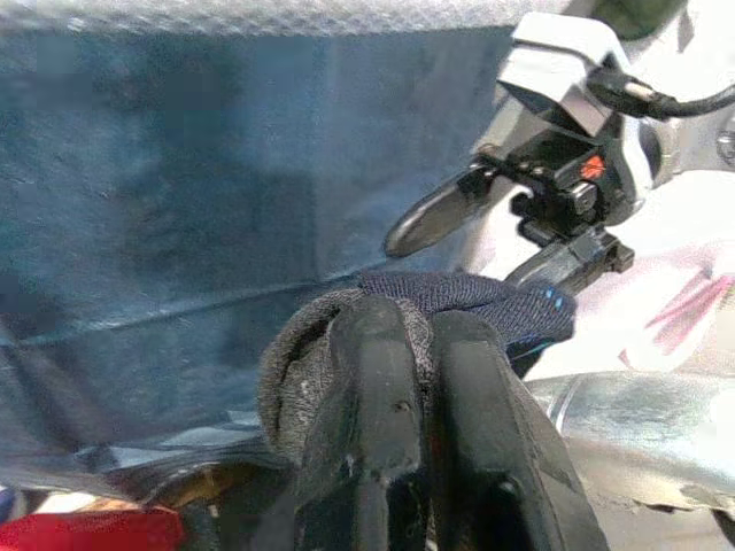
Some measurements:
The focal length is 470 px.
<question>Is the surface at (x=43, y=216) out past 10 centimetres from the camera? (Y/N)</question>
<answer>Y.</answer>
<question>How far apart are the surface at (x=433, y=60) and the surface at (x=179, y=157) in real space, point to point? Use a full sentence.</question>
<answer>The real-world distance between the surface at (x=433, y=60) and the surface at (x=179, y=157) is approximately 18.0 centimetres.</answer>
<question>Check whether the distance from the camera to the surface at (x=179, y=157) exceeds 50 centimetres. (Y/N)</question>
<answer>N.</answer>
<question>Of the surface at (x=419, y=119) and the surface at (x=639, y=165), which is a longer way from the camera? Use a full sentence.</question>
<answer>Comparing the surface at (x=419, y=119) with the surface at (x=639, y=165), the object at greater depth is the surface at (x=419, y=119).</answer>
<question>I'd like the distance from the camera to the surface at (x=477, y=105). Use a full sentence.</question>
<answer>The distance from the camera to the surface at (x=477, y=105) is 39.0 centimetres.</answer>
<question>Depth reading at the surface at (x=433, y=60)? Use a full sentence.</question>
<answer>The surface at (x=433, y=60) is at a depth of 31.7 centimetres.</answer>
